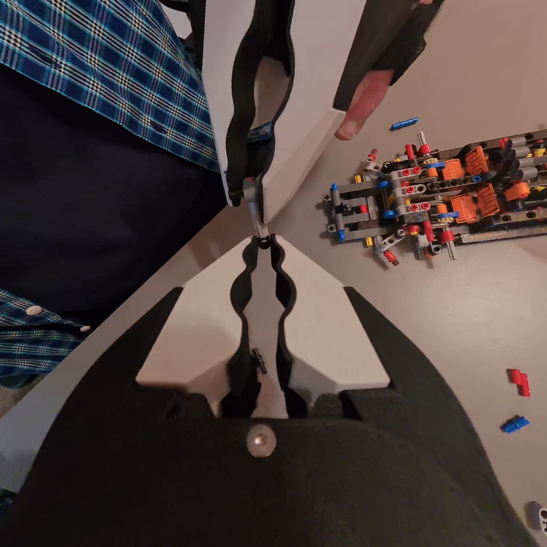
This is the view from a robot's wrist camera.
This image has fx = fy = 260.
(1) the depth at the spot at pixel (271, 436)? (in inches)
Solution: roughly 2.1 inches
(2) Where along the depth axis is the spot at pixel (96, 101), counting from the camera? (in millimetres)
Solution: roughly 181 millimetres
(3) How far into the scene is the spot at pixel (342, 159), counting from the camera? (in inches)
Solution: roughly 10.5 inches
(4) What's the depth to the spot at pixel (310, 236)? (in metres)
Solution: roughly 0.257 metres
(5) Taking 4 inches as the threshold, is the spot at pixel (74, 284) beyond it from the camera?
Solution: yep
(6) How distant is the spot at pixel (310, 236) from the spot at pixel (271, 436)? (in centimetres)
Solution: roughly 21.8 centimetres
